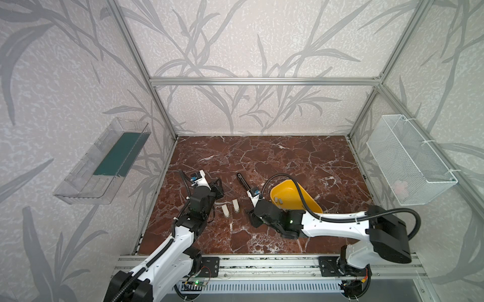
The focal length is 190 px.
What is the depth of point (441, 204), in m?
0.686
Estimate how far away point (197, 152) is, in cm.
114.9
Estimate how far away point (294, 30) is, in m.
0.806
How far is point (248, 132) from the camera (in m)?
1.270
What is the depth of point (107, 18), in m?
0.711
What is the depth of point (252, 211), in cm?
71.3
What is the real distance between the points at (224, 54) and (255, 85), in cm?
22.1
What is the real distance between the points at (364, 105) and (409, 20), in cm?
42.3
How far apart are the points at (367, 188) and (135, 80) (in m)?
1.302
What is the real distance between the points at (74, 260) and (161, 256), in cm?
35.6
